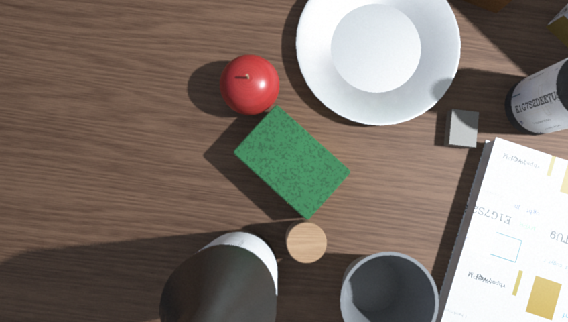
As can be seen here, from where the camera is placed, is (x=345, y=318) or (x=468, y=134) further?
(x=468, y=134)

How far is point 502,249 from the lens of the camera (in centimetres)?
46.6

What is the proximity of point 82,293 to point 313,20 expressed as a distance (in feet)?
1.232

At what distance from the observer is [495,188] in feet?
1.545

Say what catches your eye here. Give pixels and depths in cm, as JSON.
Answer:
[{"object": "block", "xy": [461, 129], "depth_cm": 48.4}, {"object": "cylinder", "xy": [305, 241], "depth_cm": 43.0}, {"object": "sponge", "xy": [291, 162], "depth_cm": 45.6}, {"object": "plate", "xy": [378, 56], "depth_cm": 50.0}]

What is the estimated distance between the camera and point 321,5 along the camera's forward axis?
493mm

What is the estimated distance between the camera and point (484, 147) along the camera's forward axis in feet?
1.632

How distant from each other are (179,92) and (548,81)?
362 millimetres

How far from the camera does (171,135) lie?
0.495 metres

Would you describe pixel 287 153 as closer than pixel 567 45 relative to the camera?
Yes

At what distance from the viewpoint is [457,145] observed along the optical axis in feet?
1.604

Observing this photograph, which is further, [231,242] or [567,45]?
[567,45]

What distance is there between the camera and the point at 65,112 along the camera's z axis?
496mm

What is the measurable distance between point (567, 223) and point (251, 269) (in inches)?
13.95

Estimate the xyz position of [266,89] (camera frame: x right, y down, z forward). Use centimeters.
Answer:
(-1.7, -6.9, 45.0)

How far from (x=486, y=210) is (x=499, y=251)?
0.042 m

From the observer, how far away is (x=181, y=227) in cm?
48.8

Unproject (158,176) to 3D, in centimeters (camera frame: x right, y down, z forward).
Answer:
(-13.4, 1.7, 49.2)
